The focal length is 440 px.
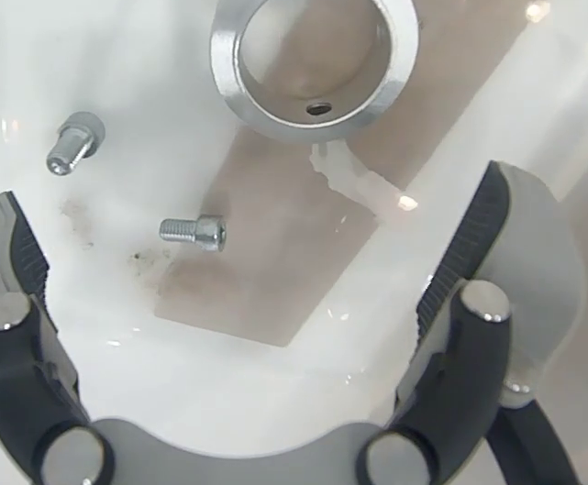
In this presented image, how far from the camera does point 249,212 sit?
0.507 feet

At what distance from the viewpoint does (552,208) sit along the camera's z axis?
3.88 inches

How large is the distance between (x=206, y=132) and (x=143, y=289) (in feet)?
0.26

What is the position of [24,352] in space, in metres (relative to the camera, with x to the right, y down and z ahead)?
(-0.046, 0.020, 0.075)

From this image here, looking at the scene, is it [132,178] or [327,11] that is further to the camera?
[132,178]

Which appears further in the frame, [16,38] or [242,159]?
[242,159]

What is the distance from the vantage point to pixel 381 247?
17.5 cm

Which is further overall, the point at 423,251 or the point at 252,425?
the point at 252,425

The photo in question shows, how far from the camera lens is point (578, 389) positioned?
6.05 inches

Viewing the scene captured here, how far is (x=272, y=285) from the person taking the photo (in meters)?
0.18

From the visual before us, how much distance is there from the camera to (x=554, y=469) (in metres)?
0.08

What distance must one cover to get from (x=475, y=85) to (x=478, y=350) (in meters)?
0.08

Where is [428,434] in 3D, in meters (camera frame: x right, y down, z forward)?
(0.020, 0.027, 0.073)

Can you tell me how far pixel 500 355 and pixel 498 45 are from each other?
86mm

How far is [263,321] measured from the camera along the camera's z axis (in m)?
0.20

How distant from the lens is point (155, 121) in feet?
0.41

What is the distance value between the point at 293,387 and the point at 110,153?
0.532 feet
